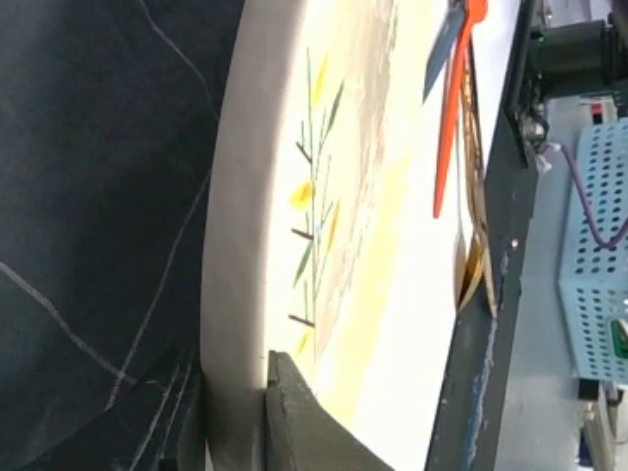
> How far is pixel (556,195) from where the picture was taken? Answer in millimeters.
765 mm
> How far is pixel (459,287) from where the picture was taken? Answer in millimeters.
449 mm
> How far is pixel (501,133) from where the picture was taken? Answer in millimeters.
547 mm
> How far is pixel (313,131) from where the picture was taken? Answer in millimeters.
146 mm
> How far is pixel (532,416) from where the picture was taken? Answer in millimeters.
638 mm
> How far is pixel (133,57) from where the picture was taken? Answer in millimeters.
180 mm
